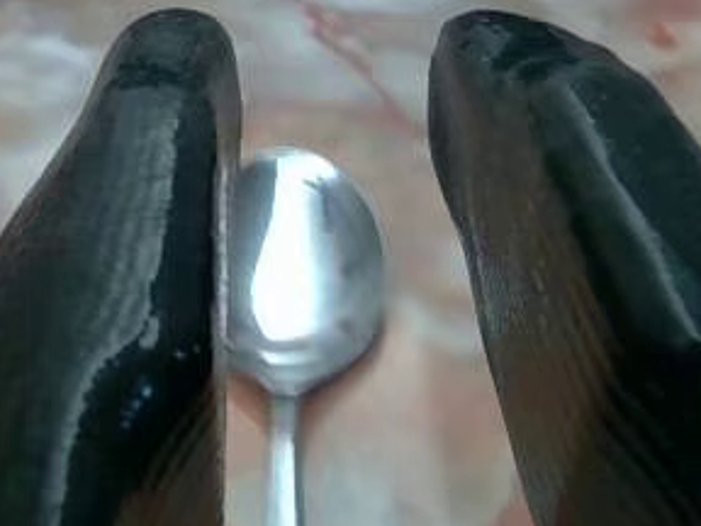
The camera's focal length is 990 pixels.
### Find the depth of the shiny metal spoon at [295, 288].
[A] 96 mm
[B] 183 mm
[B] 183 mm

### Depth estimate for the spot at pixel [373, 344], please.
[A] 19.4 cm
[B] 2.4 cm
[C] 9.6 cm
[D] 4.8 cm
[A] 19.4 cm

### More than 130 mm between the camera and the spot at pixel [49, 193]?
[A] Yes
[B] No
[B] No

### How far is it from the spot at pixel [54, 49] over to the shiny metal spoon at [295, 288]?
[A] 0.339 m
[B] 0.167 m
[B] 0.167 m

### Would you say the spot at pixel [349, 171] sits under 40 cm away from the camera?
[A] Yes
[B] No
[A] Yes

